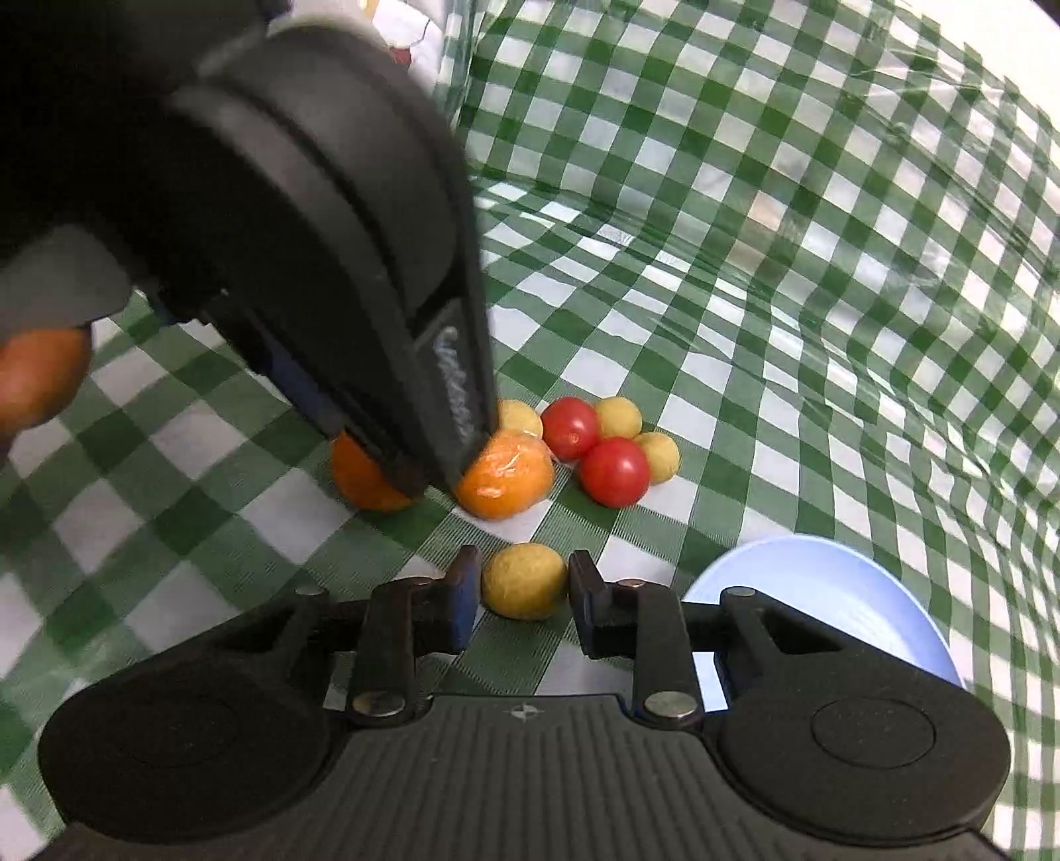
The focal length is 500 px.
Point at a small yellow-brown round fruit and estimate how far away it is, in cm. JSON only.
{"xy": [524, 581], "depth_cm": 13.4}
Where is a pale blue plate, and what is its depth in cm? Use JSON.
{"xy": [822, 578], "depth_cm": 20.7}
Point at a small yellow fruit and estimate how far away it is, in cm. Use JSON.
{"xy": [517, 416], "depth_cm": 22.5}
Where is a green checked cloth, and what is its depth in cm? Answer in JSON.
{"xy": [778, 225], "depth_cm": 42.0}
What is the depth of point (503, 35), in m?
0.40
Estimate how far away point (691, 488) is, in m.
0.25
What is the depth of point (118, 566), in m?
0.13
